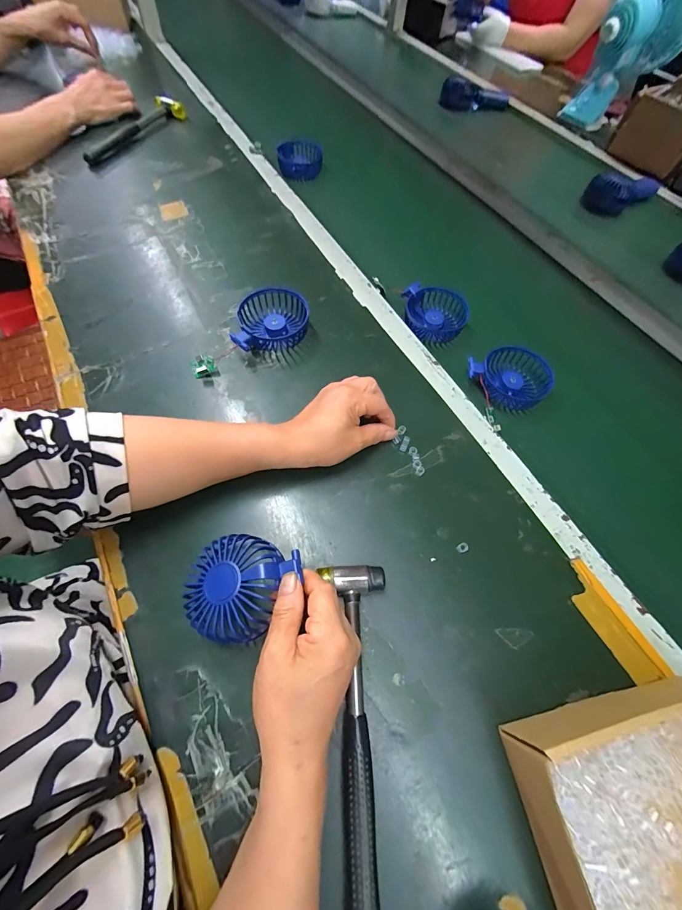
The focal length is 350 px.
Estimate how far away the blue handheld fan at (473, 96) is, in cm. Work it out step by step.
Opposite edges: (442, 85), (507, 109)
Real size ~ 18.5 cm
Apparent size = sqrt((507 - 442)**2 + (109 - 85)**2) = 69 px
Distance from the camera = focal length * real size / apparent size = 350 * 18.5 / 69 = 93.8 cm
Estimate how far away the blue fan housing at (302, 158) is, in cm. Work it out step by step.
Opposite edges: (277, 160), (323, 160)
Real size ~ 9.2 cm
Apparent size = 323 - 277 = 46 px
Distance from the camera = focal length * real size / apparent size = 350 * 9.2 / 46 = 70.0 cm
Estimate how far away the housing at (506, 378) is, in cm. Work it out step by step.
Opposite edges: (469, 377), (554, 378)
Real size ~ 11.3 cm
Apparent size = sqrt((554 - 469)**2 + (378 - 377)**2) = 85 px
Distance from the camera = focal length * real size / apparent size = 350 * 11.3 / 85 = 46.5 cm
